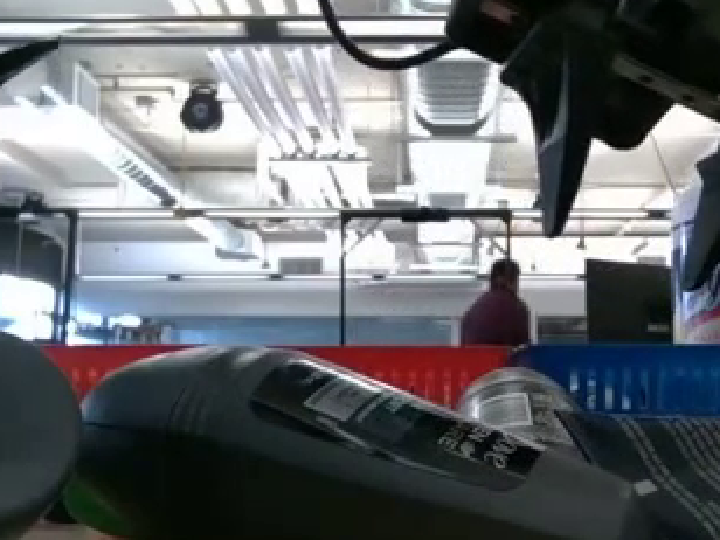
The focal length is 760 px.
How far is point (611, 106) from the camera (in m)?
0.37
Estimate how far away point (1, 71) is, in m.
0.39
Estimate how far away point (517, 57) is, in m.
0.30
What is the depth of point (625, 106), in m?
0.37
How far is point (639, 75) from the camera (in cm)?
31.7
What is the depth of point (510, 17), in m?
0.30
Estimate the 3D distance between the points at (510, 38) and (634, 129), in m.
0.09
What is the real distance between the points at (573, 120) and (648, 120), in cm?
11.2
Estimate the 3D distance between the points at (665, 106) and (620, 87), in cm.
2.4
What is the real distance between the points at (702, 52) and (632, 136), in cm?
8.6
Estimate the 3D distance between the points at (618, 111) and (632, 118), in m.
0.008
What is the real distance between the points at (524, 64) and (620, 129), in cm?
9.8
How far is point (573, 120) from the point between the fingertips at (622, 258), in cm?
5.8
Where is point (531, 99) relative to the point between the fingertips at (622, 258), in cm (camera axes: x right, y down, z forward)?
-3.5, -6.6, 1.1
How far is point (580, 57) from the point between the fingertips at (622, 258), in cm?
7.9
